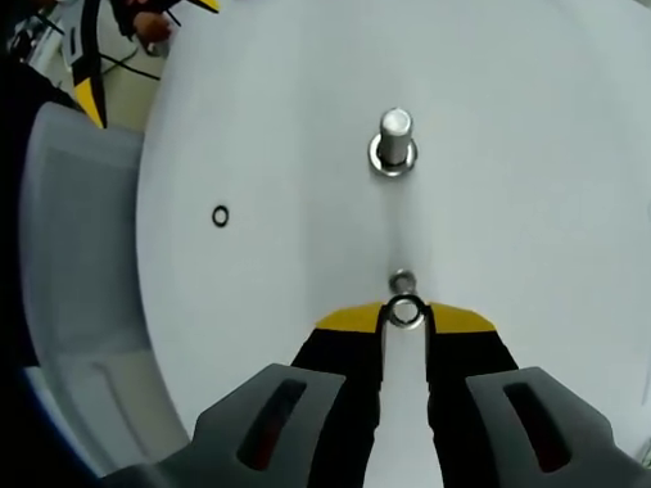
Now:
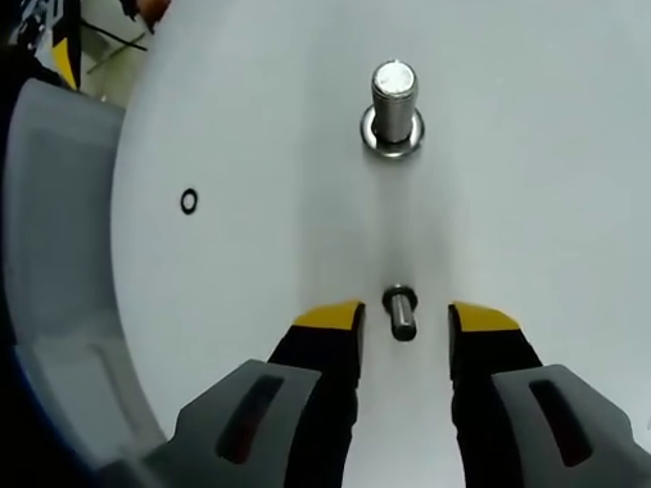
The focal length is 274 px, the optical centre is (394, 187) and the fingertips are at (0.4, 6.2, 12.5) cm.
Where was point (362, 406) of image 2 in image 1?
[383, 409]
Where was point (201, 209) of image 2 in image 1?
[232, 224]
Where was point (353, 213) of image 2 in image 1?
[364, 224]
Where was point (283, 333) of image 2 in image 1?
[305, 336]
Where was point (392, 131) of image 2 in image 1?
[393, 156]
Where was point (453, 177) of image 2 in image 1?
[441, 189]
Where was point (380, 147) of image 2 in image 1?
[384, 168]
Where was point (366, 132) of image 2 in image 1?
[372, 156]
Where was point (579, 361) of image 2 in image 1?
[558, 349]
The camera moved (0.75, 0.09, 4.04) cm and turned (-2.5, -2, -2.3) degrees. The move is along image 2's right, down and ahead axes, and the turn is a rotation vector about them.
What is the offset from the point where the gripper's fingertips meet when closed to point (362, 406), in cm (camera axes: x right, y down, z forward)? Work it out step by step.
Same point in image 1: (383, 409)
Lens distortion: too large to triangulate
Depth by eye: about 13.2 cm
Right of the camera: about -2.0 cm
Down from the camera: about 14.0 cm
Offset = (right, down, depth) - fingertips = (-2.0, 14.0, 13.2) - (0.4, 6.2, 12.5) = (-2.4, 7.8, 0.7) cm
Between the fingers? no
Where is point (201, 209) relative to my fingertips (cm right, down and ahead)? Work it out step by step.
Same point in image 1: (232, 224)
Lens distortion: too large to triangulate
Depth by eye: about 15.4 cm
Right of the camera: about -13.3 cm
Down from the camera: about 1.6 cm
Offset = (right, down, depth) - fingertips = (-13.3, 1.6, 15.4) - (0.4, 6.2, 12.5) = (-13.7, -4.6, 2.9) cm
Between the fingers? no
